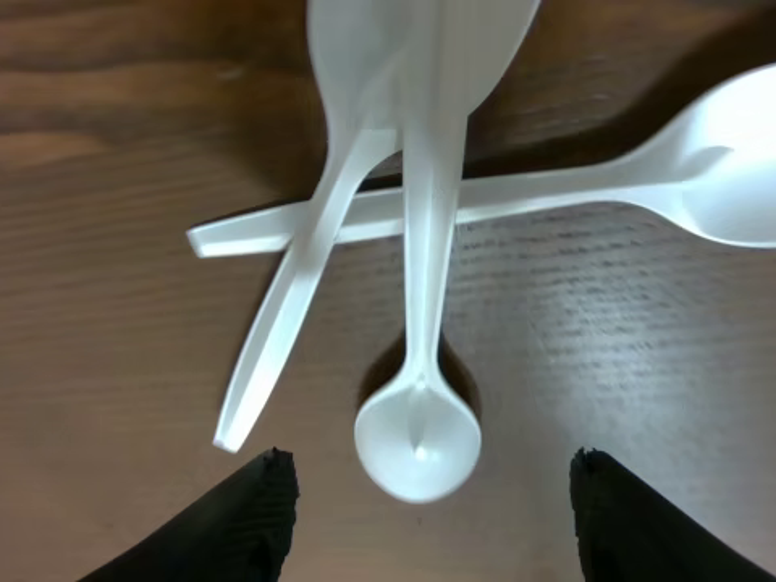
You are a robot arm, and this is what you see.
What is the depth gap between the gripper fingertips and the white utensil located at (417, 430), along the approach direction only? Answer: The white utensil located at (417, 430) is 0.042 meters ahead.
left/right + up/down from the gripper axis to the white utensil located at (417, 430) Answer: The sideways and vertical offset from the gripper's axis to the white utensil located at (417, 430) is 0.001 meters to the left and 0.025 meters down.
